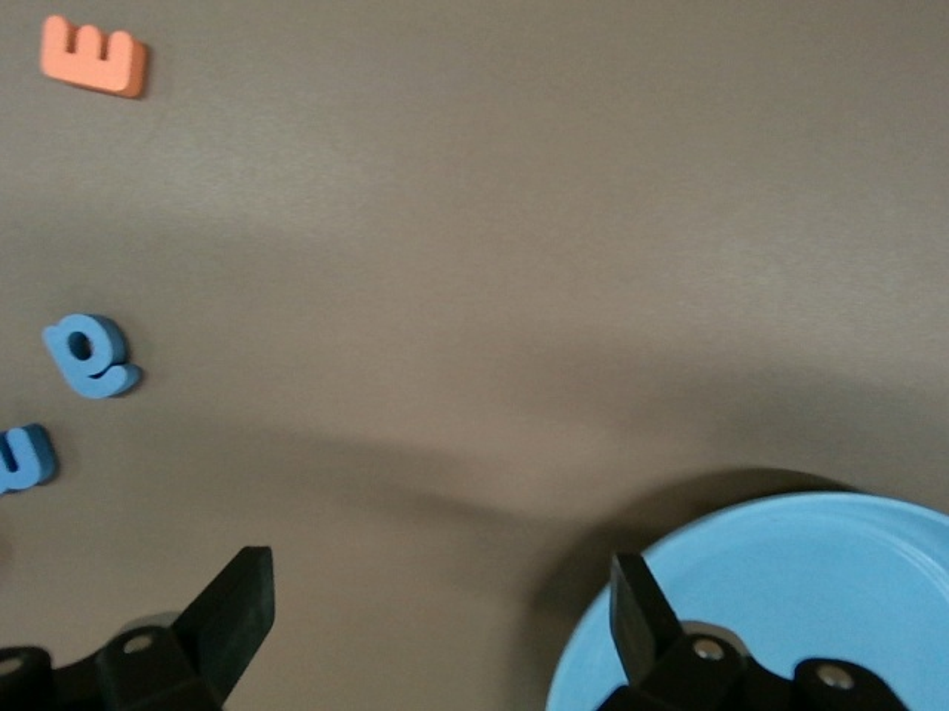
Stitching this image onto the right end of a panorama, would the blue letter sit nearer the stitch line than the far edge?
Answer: Yes.
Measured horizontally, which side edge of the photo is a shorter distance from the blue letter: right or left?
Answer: Left.
